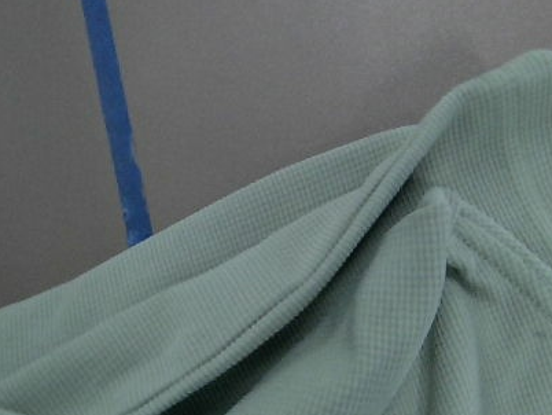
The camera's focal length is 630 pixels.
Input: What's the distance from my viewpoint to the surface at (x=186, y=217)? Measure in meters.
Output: About 0.240 m.
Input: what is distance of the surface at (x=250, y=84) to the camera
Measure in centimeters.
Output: It's 24.8 cm away.
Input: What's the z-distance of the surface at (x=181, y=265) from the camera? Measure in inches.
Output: The depth is 9.3 in.
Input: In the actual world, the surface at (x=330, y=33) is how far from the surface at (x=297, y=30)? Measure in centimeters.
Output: Estimated: 1.3 cm.
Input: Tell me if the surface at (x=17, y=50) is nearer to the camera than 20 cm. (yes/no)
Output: No
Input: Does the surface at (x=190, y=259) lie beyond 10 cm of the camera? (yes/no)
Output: Yes
